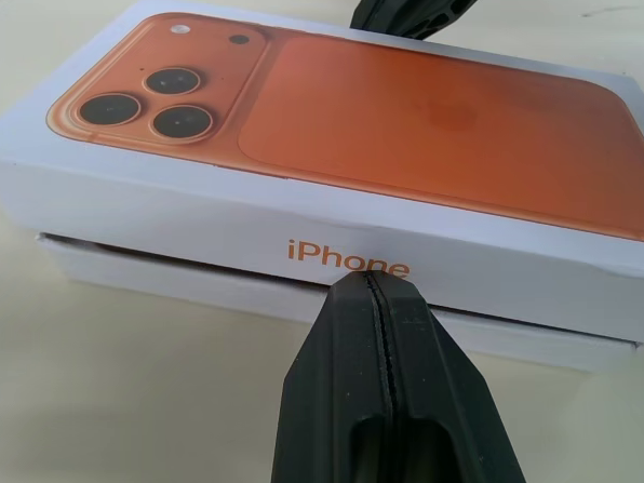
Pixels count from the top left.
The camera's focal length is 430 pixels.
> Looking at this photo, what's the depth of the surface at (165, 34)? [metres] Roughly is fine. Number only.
0.13
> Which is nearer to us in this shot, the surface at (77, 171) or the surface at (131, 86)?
surface at (77, 171)
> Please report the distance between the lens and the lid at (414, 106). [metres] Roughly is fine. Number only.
0.12
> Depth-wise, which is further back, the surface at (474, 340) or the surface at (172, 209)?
surface at (474, 340)
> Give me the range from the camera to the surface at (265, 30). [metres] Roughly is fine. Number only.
0.14
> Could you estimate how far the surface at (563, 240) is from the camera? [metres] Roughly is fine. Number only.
0.09
